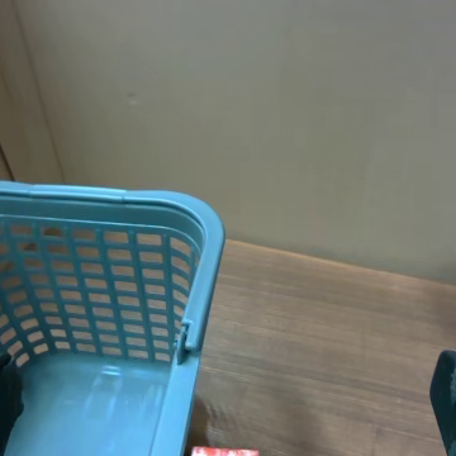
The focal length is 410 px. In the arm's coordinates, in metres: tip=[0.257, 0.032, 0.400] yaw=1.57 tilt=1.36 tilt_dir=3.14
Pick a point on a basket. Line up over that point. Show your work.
Basket: at (25, 291)
Spot straight below the gripper: below the picture
Gap right in the picture: about -0.237 m
Gap up in the picture: about 0.277 m
Picture right, in the arm's axes = (cos(yaw), sin(yaw)) = (cos(1.57), sin(1.57)) = (0.001, 1.000)
Picture up, in the arm's axes = (-sin(yaw), cos(yaw)) = (-1.000, 0.001)
Move = gap right * picture right + gap up * picture up = -0.237 * (0.001, 1.000) + 0.277 * (-1.000, 0.001) = (-0.277, -0.237) m
Goal = tip + move = (0.257, 0.032) + (-0.277, -0.237) = (-0.020, -0.205) m
Length of the move = sqrt((-0.277)^2 + (-0.237)^2) = 0.365 m
Lined up before moving (within 0.02 m)? 0.365 >= 0.02, so no
